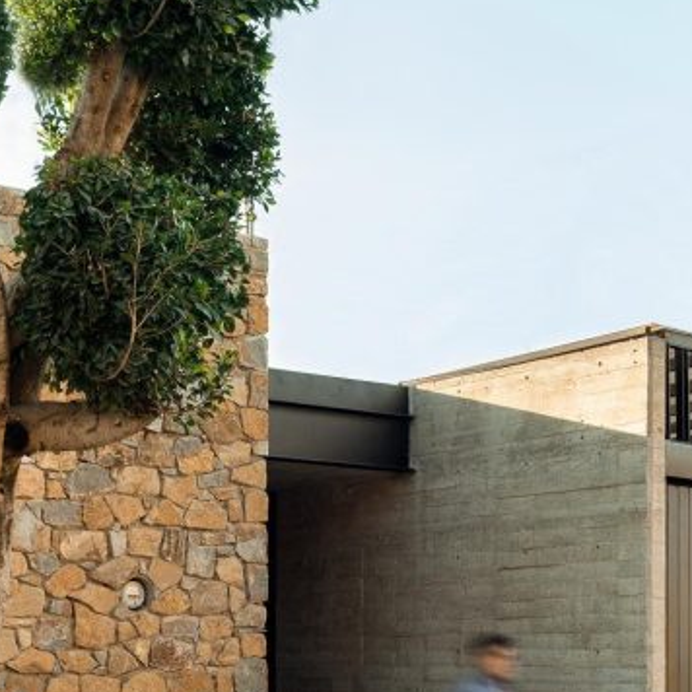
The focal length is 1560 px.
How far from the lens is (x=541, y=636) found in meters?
9.92

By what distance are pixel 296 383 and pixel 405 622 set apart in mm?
1920

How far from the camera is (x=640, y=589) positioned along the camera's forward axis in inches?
370

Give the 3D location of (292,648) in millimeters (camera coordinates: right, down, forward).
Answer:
(-409, 2313, 11867)

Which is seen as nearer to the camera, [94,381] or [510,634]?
[94,381]

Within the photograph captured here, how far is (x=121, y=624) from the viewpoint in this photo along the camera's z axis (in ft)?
28.6

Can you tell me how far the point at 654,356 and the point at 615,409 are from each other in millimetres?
408

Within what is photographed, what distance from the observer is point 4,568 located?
6.40 metres

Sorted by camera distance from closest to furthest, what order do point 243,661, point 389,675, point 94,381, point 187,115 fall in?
point 94,381
point 187,115
point 243,661
point 389,675

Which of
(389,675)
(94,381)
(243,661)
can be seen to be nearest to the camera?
(94,381)

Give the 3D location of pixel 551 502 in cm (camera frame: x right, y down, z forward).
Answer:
(130, 100, 1001)

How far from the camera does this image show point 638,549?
9457 millimetres

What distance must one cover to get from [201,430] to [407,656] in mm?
2722

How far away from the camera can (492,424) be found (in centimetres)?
1050

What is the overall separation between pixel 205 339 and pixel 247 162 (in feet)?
6.38

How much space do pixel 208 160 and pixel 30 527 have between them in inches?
87.9

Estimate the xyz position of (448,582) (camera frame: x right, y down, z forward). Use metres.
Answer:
(0.69, 1.61, 10.67)

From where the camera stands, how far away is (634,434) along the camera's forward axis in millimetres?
9548

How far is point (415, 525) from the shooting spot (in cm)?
1097

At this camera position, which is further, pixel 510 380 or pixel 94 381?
pixel 510 380

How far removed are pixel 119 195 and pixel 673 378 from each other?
468cm

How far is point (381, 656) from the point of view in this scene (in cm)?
1111
